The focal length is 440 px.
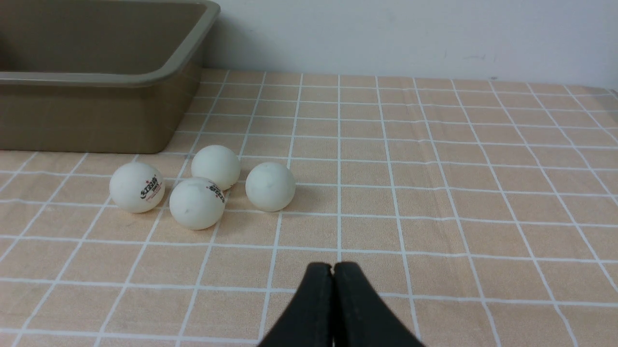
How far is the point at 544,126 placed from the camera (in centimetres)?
47.8

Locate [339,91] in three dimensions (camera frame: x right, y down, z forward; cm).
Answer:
(2.6, -11.0, 53.7)

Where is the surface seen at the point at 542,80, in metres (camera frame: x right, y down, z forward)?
(0.288, -0.130, 0.566)

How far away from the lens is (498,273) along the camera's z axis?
31.4 cm

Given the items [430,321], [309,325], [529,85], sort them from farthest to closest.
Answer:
[529,85]
[430,321]
[309,325]

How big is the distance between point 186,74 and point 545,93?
16.70 inches

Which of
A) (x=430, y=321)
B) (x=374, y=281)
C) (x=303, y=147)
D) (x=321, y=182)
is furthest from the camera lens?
(x=303, y=147)

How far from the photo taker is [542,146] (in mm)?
446

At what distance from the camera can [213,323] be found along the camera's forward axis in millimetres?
275

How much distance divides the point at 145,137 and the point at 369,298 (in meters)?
0.359

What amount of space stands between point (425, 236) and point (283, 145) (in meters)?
0.173

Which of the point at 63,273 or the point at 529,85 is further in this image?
the point at 529,85

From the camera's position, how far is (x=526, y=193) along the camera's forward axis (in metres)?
0.385

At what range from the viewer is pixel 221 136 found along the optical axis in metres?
0.450

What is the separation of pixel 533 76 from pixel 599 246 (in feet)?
0.979

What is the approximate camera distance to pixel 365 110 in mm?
500

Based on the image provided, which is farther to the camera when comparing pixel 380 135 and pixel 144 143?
pixel 380 135

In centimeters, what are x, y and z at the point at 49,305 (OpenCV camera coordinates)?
(-17.4, 8.1, 28.4)

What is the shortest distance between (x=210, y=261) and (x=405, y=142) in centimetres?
23.5

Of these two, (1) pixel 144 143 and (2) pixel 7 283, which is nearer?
(2) pixel 7 283

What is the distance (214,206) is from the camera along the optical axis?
324mm

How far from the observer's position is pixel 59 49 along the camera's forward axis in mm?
538

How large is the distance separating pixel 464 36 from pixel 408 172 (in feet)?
0.770
